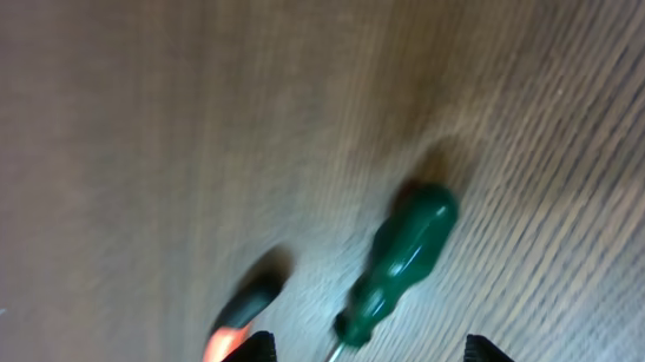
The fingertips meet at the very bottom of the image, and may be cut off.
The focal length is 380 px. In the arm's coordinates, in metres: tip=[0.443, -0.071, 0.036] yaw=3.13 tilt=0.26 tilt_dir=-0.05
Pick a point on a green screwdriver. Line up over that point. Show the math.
Green screwdriver: at (413, 234)
Spot straight below the gripper: (393, 283)
Error right in the image ~ 0.005 m
Error up in the image ~ 0.018 m
Image right, in the arm's axes = (cos(yaw), sin(yaw)) = (cos(3.13), sin(3.13)) = (-1.000, 0.012)
Image up, in the arm's axes = (-sin(yaw), cos(yaw)) = (-0.012, -1.000)
Move = error right * image right + error up * image up = 0.005 * (-1.000, 0.012) + 0.018 * (-0.012, -1.000) = (-0.005, -0.018) m
Target = tip + move = (0.443, -0.071) + (-0.005, -0.018) = (0.438, -0.089) m
Distance to move = sqrt((-0.005)**2 + (-0.018)**2) = 0.019 m
Lined up already (within 0.02 m)? 0.019 < 0.02, so yes
